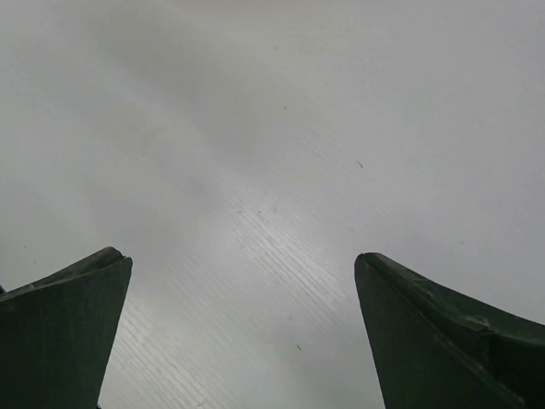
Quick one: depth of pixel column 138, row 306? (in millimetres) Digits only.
331
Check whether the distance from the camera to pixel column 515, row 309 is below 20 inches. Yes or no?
Yes.
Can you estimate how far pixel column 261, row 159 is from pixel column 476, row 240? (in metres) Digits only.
0.20
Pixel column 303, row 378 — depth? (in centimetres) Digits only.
31
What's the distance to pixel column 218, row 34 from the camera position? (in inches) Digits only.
17
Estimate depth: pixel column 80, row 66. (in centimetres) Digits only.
41
